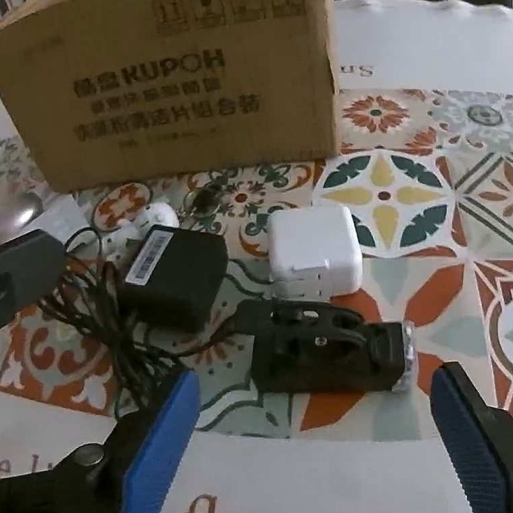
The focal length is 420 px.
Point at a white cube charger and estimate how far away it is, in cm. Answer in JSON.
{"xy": [316, 258], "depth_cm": 19.2}
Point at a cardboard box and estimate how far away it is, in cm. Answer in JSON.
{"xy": [189, 54], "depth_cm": 20.8}
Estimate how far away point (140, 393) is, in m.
0.176
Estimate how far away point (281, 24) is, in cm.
19.6
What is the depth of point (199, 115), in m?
0.244
